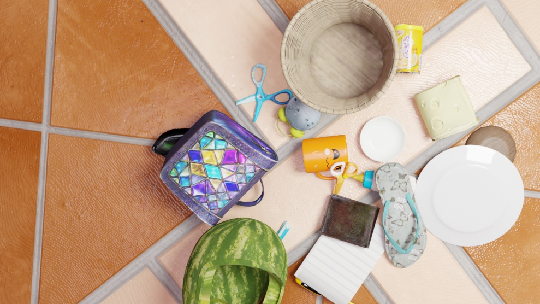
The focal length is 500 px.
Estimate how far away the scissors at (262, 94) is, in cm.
115.7
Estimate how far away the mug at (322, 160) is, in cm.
114.0
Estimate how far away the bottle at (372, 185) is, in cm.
114.2
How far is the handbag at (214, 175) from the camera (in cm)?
111.8
